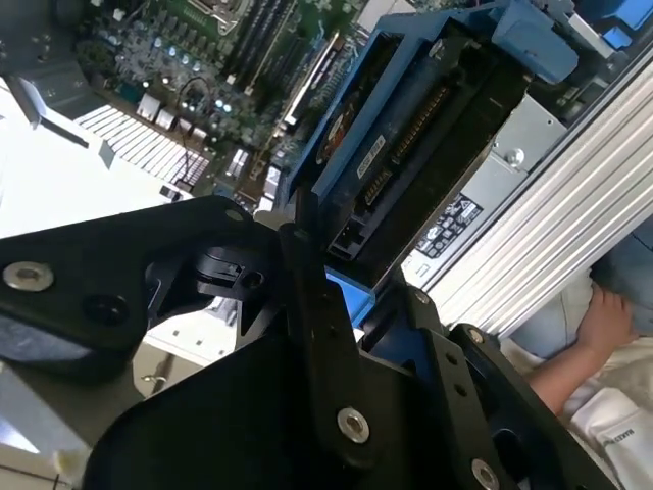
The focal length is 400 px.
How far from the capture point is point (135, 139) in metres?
0.367

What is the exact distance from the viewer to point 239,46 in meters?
0.408

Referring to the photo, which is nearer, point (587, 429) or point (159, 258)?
point (159, 258)

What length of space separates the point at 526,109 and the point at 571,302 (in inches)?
24.94

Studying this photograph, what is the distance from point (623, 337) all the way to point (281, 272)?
3.152ft

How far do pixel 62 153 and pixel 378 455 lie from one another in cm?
36.4

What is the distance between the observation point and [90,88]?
1.272 ft

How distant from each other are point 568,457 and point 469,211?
28.3 cm

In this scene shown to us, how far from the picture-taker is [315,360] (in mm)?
73

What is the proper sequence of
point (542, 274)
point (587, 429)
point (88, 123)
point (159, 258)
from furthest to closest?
point (587, 429), point (542, 274), point (88, 123), point (159, 258)

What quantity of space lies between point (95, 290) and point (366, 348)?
0.079m

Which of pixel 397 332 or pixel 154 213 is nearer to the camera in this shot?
pixel 154 213

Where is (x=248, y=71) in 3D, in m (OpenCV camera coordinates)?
(-0.080, -0.179, 0.418)

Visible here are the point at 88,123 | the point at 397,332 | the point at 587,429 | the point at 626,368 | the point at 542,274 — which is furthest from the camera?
the point at 626,368

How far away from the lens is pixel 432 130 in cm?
11.4

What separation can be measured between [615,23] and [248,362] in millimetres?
353

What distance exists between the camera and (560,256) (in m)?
0.574

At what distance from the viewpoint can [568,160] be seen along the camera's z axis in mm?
501

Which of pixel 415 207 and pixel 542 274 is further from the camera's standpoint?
pixel 542 274

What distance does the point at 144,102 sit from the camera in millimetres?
410

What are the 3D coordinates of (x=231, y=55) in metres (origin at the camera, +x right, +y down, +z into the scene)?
(-0.097, -0.194, 0.412)

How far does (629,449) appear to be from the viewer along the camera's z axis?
0.690 metres

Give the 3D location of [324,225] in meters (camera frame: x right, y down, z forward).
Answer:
(0.000, -0.006, 0.135)
